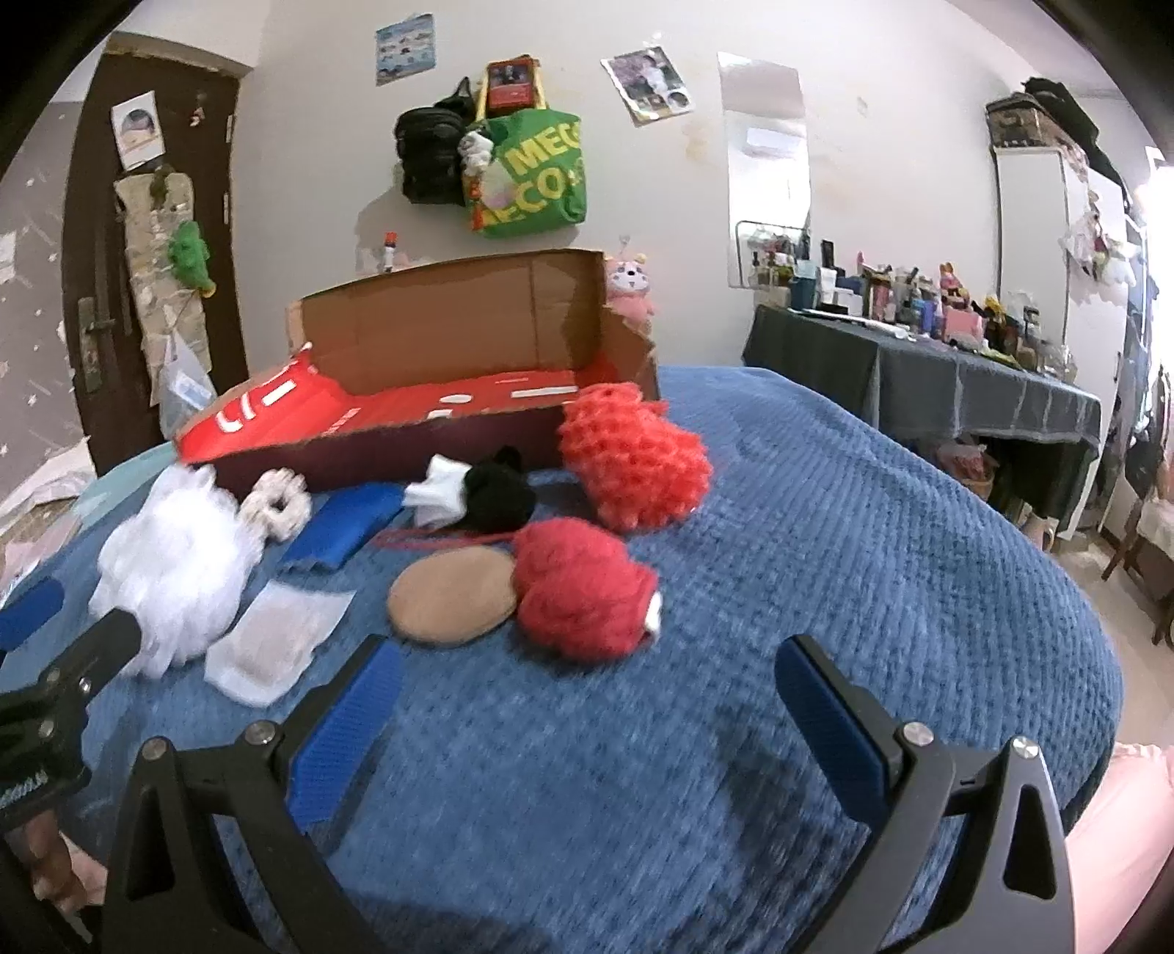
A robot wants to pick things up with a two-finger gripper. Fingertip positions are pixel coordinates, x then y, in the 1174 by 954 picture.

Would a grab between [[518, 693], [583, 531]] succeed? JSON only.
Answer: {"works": true}

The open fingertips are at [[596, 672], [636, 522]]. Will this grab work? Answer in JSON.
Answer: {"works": false, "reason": "blocked"}

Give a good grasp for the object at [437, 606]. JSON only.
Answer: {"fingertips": [[557, 688], [646, 559]]}

